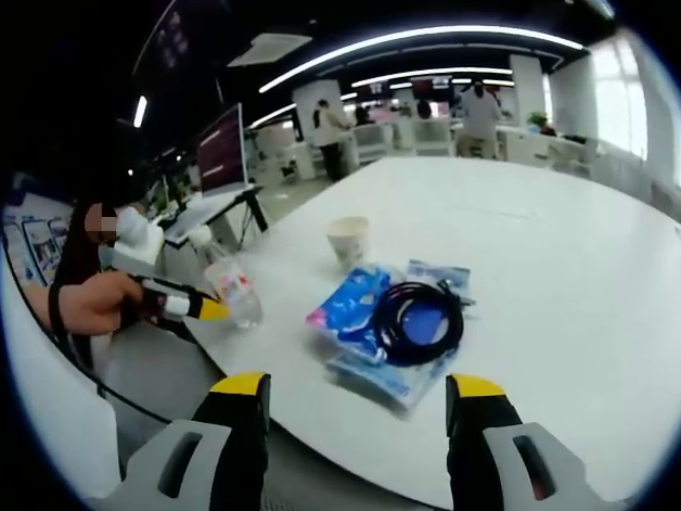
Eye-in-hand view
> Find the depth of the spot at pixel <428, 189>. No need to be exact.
About 0.65 meters.
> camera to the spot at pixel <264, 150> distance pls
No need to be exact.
It's roughly 4.48 meters from the lens.
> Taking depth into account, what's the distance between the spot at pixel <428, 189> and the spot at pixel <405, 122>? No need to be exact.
About 2.67 meters.
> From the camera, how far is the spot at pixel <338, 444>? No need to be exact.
About 0.17 meters from the camera.
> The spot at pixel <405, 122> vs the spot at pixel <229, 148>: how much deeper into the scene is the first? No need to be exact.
Around 2.13 meters deeper.
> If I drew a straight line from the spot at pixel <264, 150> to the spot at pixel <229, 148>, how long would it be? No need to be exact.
They're about 4.64 meters apart.
